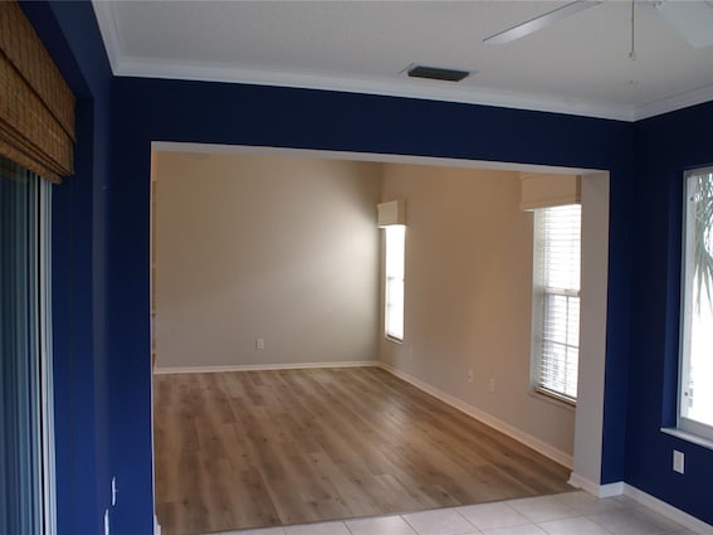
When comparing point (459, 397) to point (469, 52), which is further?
point (459, 397)

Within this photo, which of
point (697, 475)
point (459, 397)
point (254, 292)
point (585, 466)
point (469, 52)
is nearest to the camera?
point (469, 52)

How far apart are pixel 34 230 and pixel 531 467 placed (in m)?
3.55

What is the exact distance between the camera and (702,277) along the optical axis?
3466mm

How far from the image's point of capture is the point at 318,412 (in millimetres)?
5699

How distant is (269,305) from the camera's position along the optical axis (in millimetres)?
7546

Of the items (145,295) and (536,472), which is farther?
(536,472)

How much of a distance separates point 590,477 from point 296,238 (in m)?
4.74

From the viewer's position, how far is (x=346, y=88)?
324cm

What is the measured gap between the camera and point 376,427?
17.3ft

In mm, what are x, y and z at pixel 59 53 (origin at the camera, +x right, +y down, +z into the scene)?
(-870, -627, 1775)

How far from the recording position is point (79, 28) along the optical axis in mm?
1879

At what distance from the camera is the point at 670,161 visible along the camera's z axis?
3561 millimetres

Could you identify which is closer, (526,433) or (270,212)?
(526,433)

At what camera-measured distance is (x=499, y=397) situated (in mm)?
5161

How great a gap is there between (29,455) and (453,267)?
14.6 ft

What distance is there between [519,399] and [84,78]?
4.00 m

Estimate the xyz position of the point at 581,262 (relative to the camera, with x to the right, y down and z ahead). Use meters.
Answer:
(1.49, -0.03, 3.98)

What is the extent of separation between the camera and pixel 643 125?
378 centimetres

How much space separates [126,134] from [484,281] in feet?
11.3

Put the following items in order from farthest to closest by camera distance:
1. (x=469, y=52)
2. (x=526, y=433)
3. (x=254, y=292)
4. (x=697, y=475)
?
(x=254, y=292)
(x=526, y=433)
(x=697, y=475)
(x=469, y=52)

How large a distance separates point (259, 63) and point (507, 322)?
3099 millimetres

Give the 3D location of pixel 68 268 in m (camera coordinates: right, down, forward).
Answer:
(-1.08, 0.00, 2.26)
